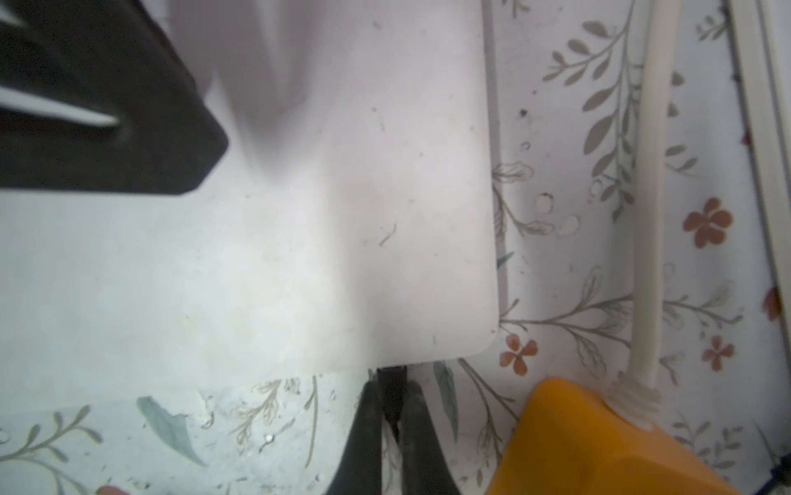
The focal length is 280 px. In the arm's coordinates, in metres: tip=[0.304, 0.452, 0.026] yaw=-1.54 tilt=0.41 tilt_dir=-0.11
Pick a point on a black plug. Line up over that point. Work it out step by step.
Black plug: at (392, 372)
Where the gripper would land: (392, 394)
Offset right in the image ≈ -0.001 m
Offset up in the image ≈ 0.009 m
Image right, in the arm's axes = (cos(yaw), sin(yaw)) = (cos(-1.54), sin(-1.54)) = (0.031, -1.000)
Image up, in the arm's axes = (-sin(yaw), cos(yaw)) = (1.000, 0.031)
Move = offset right * image right + offset up * image up = -0.001 * (0.031, -1.000) + 0.009 * (1.000, 0.031) = (0.009, 0.001) m
Goal = tip + move = (0.304, 0.452) + (0.009, 0.001) = (0.313, 0.453) m
Distance to move = sqrt(0.009^2 + 0.001^2) = 0.009 m
Lined up before moving (within 0.02 m)? 0.009 < 0.02, so yes
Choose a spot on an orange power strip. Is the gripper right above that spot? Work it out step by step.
Orange power strip: at (577, 442)
Where the gripper would land: (392, 394)
Offset right in the image ≈ 0.052 m
Offset up in the image ≈ -0.002 m
Image right, in the arm's axes = (cos(yaw), sin(yaw)) = (cos(-1.54), sin(-1.54)) = (0.031, -1.000)
Image up, in the arm's axes = (-sin(yaw), cos(yaw)) = (1.000, 0.031)
Move = offset right * image right + offset up * image up = 0.052 * (0.031, -1.000) + (-0.002) * (1.000, 0.031) = (0.000, -0.052) m
Goal = tip + move = (0.304, 0.452) + (0.000, -0.052) = (0.304, 0.400) m
Distance to move = sqrt(0.000^2 + (-0.052)^2) = 0.052 m
Lined up (within 0.02 m)? 0.052 >= 0.02, so no
